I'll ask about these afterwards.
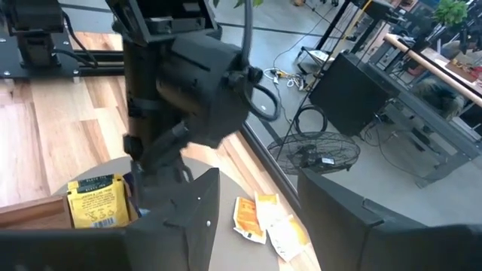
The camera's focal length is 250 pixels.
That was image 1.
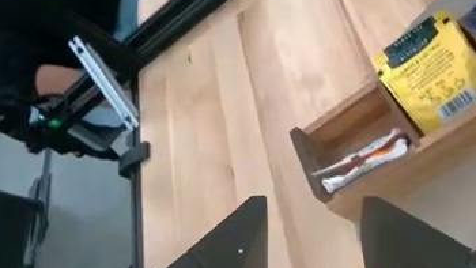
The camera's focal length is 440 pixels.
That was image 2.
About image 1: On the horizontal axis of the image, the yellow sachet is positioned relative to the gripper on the left.
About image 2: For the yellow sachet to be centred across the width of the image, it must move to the left.
